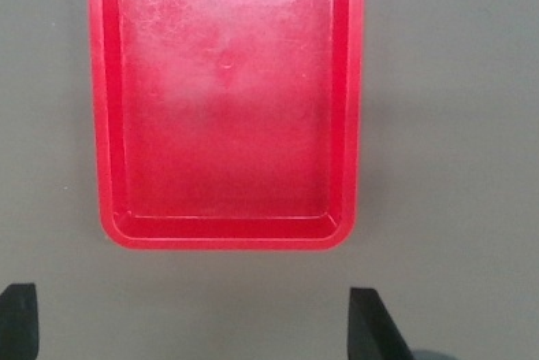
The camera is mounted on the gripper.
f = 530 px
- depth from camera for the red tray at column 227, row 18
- 53.8 cm
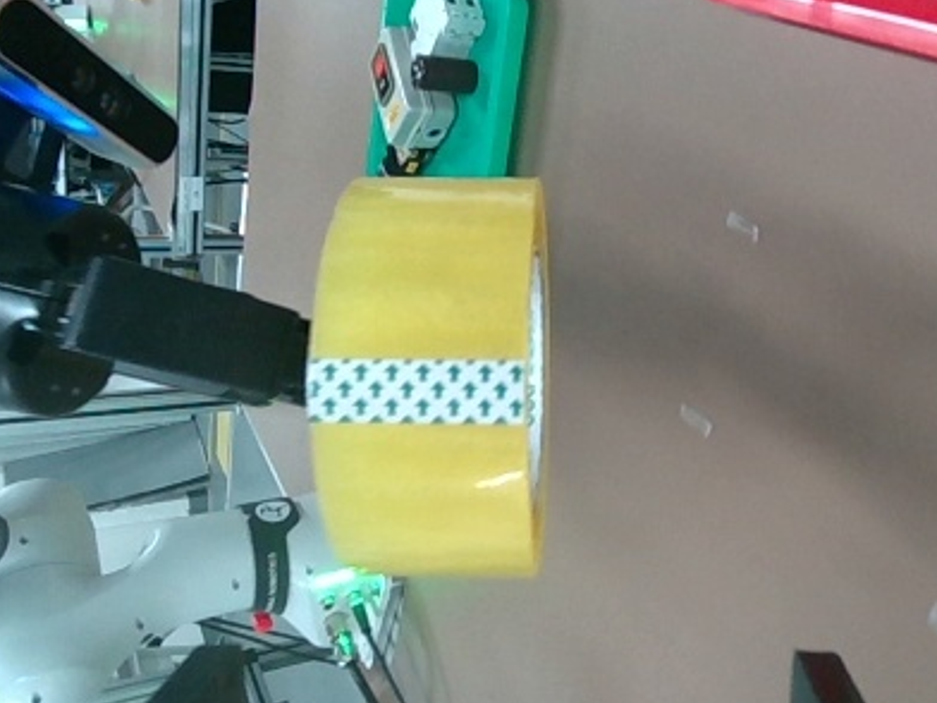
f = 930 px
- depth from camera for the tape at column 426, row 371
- 22.2 cm
